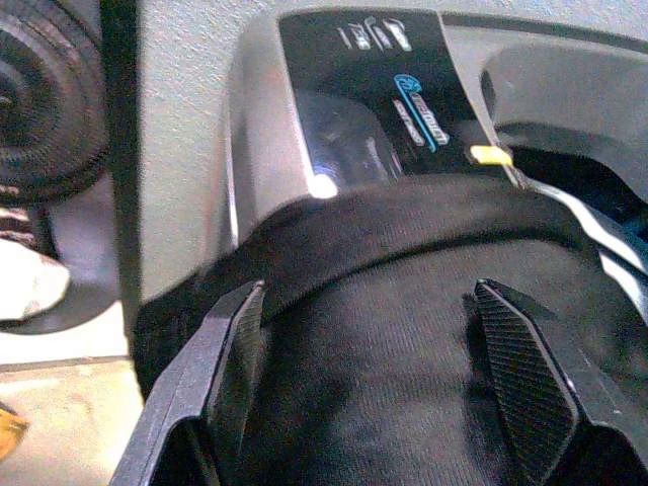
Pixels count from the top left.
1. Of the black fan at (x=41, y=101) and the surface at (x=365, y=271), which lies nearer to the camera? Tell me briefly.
Going with the surface at (x=365, y=271).
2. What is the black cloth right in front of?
A grey and black appliance
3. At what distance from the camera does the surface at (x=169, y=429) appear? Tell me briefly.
Looks like 2.5 inches.
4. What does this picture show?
Two dark gripper fingers are at a piece of black fabric in front of a grey machine with a black panel and a blue and white logo, with a round black object off to the left.
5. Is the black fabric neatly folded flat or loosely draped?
The black fabric is loosely draped.
